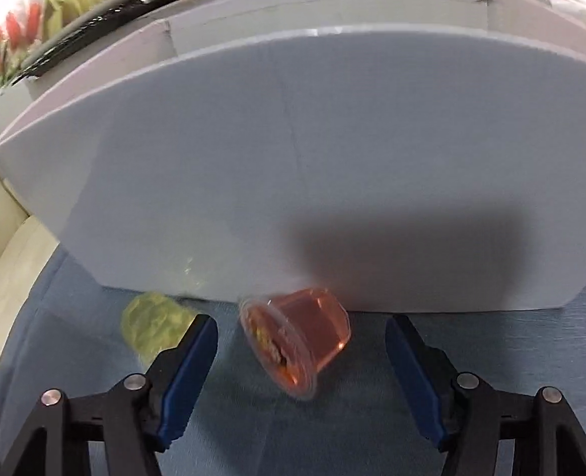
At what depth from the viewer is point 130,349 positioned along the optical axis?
0.147m

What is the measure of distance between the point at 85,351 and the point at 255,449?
4.77 inches

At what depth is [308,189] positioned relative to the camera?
8.3cm

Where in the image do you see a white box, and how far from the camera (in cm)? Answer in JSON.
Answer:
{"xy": [330, 174], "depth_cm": 7.7}

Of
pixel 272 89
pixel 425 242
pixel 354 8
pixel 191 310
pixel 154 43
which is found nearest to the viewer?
pixel 272 89

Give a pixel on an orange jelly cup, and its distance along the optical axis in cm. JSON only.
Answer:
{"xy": [297, 342], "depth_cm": 10.0}

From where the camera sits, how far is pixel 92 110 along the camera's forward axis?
7.0 cm

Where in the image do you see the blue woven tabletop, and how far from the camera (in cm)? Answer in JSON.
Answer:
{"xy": [355, 456], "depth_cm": 9.9}

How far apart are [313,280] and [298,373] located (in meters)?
0.037

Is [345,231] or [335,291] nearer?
[345,231]

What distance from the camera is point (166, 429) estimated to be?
2.48 inches

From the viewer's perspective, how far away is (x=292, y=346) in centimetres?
10.1

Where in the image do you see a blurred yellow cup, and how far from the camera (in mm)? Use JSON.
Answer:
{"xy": [153, 325], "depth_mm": 125}

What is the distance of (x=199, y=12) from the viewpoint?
207 millimetres

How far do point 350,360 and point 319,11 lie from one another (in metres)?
0.242

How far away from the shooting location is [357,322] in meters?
0.136

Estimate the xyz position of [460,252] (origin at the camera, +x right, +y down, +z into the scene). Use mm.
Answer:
(56, 5, 92)

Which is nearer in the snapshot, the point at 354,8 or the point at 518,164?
the point at 518,164

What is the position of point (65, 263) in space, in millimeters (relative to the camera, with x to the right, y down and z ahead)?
(-187, 21, 204)

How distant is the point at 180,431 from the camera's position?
70 millimetres

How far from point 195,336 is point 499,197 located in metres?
0.104
